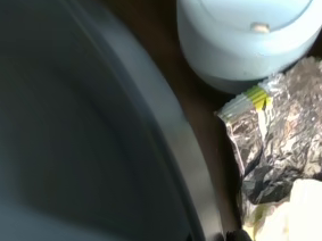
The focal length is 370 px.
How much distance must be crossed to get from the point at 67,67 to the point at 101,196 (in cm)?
4.4

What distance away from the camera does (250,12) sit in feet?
0.41

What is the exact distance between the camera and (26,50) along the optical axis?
0.13 m

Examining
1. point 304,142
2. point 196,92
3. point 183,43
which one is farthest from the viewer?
point 196,92

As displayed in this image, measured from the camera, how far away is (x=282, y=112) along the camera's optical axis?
155 millimetres

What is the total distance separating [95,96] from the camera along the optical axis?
0.12 m

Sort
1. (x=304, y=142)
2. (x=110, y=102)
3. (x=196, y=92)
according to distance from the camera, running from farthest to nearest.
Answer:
(x=196, y=92), (x=304, y=142), (x=110, y=102)

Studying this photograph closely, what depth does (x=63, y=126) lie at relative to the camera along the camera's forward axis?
13.1 cm

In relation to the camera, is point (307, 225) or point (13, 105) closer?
point (13, 105)

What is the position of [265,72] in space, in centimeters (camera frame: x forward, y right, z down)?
(14.9, 4.3, -2.0)

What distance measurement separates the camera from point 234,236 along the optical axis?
3.31 inches

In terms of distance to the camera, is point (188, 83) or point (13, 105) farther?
point (188, 83)

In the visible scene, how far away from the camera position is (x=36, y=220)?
0.467 ft

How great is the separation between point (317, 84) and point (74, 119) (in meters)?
0.10

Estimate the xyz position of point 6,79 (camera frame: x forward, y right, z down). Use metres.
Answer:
(0.134, -0.051, -0.014)

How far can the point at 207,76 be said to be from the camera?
0.18 metres

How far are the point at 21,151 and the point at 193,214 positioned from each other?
0.284ft

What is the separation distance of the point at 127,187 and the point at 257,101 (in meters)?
0.07

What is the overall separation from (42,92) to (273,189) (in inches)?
4.21

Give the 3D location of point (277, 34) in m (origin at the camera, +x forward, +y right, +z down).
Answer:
(0.124, 0.040, -0.030)

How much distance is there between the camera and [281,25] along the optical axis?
12.3 cm

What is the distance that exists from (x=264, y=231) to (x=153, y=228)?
6.7 centimetres

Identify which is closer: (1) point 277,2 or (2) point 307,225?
(1) point 277,2
